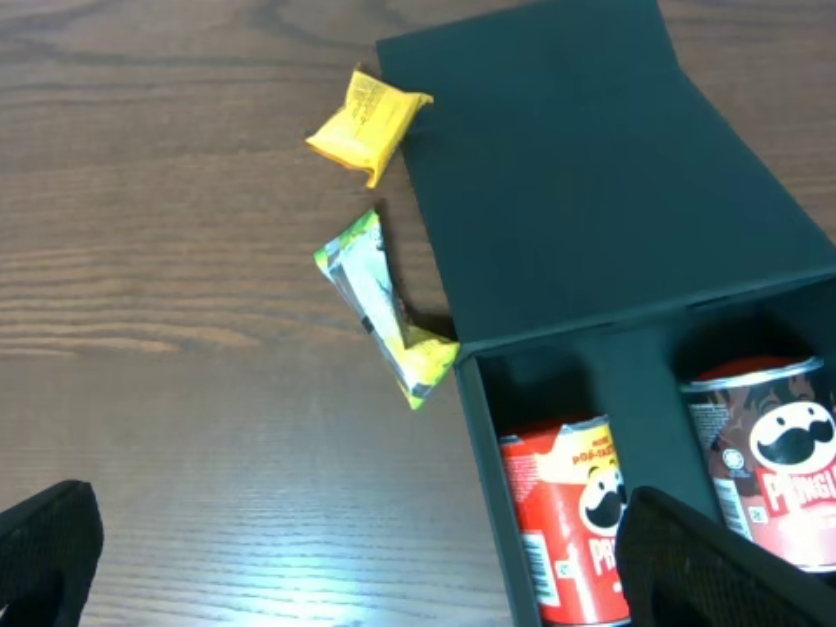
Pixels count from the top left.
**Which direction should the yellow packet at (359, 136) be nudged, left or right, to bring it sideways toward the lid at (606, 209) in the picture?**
right

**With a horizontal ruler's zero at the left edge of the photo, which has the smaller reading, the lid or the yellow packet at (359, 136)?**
the yellow packet

